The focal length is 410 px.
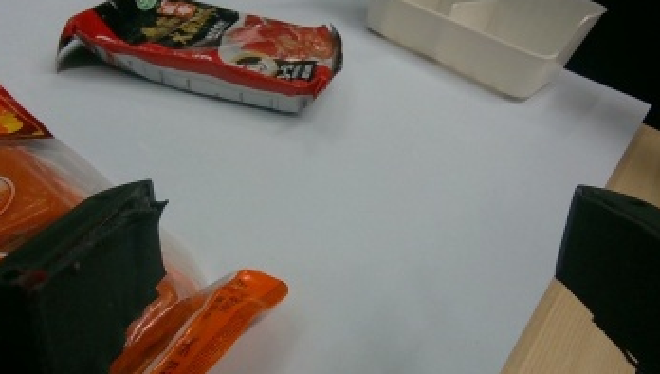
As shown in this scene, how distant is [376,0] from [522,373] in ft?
1.34

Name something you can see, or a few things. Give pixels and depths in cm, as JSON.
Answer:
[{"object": "orange packet", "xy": [4, 221], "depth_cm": 16.3}]

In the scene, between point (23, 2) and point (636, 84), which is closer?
point (23, 2)

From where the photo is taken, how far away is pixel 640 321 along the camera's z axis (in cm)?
7.0

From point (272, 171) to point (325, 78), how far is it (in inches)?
3.35

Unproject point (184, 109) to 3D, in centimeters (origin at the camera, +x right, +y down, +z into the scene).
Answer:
(-10.3, -5.5, 28.8)

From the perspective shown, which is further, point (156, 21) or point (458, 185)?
point (156, 21)

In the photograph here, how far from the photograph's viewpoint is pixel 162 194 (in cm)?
22.0

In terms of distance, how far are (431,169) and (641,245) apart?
0.23 m

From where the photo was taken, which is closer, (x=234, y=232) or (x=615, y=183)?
(x=234, y=232)

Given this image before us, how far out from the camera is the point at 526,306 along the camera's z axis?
8.64 inches

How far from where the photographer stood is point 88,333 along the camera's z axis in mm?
63

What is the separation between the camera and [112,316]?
0.07 metres

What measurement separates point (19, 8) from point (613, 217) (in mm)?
457

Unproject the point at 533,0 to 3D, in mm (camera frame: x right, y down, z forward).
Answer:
(239, -219, 485)

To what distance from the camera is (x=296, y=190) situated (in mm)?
248

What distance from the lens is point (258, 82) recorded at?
11.34 inches

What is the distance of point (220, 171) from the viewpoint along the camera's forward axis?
245 millimetres
